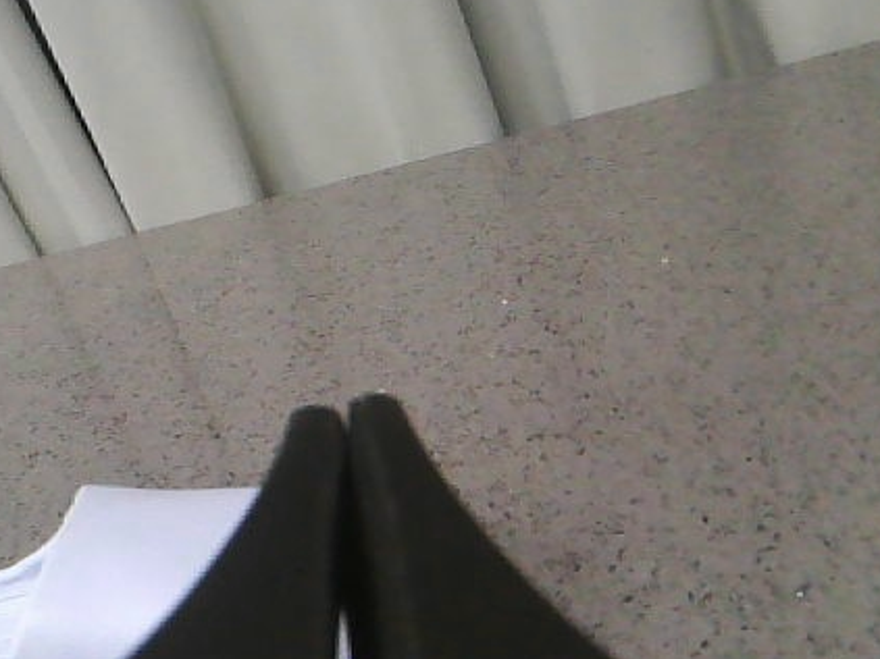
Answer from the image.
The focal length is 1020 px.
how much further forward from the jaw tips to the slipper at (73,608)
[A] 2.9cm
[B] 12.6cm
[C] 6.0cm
[B] 12.6cm
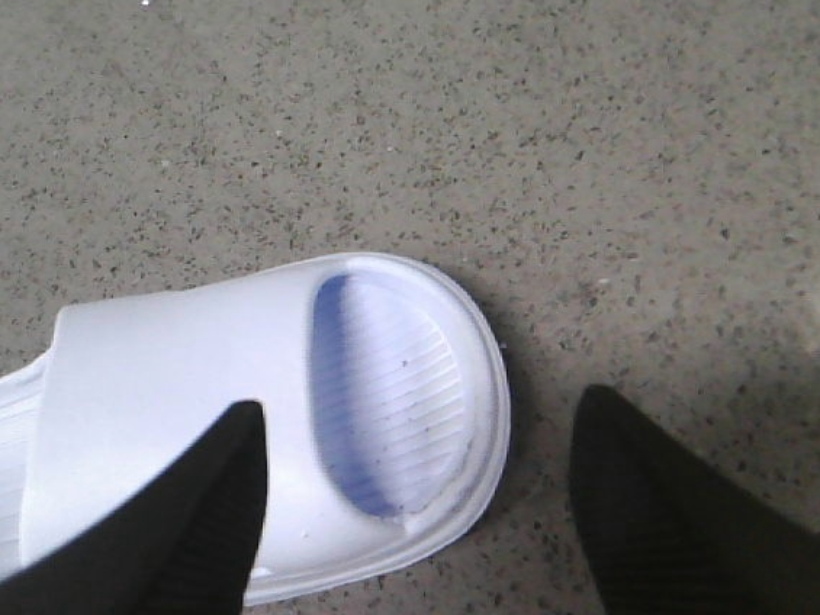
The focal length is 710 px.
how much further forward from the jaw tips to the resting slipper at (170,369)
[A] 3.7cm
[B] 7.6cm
[B] 7.6cm
